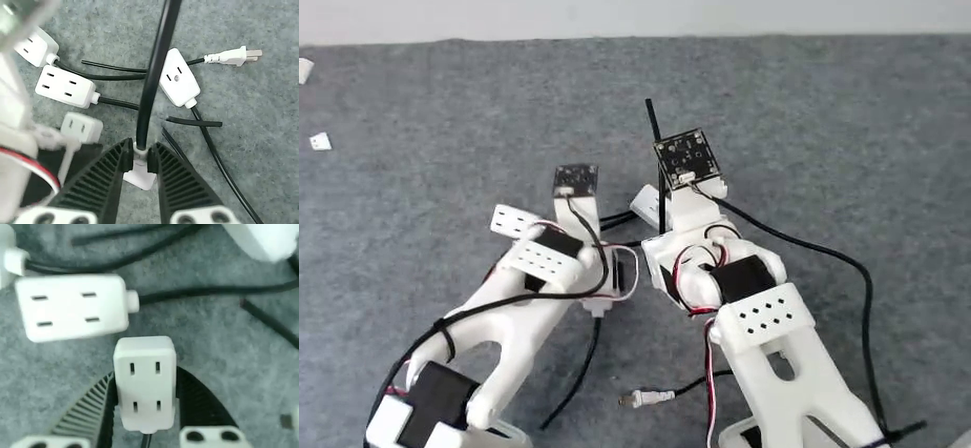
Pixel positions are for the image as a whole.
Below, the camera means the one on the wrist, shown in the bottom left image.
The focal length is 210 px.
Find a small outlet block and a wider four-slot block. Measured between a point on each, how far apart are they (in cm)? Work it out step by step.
Small outlet block: pixel (145, 384), depth ≈ 10.5 cm
Wider four-slot block: pixel (72, 313), depth ≈ 10.1 cm
Difference in the image plane ≈ 4.9 cm
Depth difference = 10.5 − 10.1 = 0.4 cm
Straight-line distance = √(difference in the image plane² + depth difference²) = √(4.9² + 0.4²) = 4.9 cm
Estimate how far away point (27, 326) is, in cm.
9.8
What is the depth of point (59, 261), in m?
0.12
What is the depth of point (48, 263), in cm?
11.5
